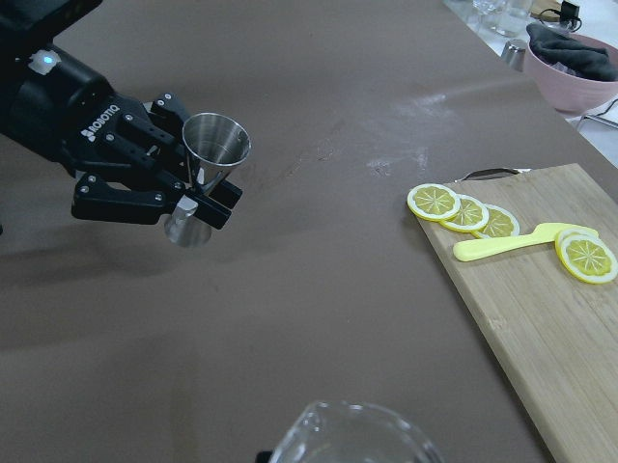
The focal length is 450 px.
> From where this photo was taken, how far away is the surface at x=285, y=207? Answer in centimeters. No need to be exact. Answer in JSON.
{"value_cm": 52}
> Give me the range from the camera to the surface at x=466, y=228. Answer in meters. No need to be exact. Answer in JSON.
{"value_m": 0.47}
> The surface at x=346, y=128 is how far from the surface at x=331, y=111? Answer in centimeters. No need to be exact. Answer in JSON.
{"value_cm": 5}
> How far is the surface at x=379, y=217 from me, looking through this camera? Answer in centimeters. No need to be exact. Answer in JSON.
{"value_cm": 51}
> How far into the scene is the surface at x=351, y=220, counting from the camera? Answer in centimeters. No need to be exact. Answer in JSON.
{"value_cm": 51}
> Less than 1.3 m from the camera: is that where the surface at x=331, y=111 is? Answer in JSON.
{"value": true}
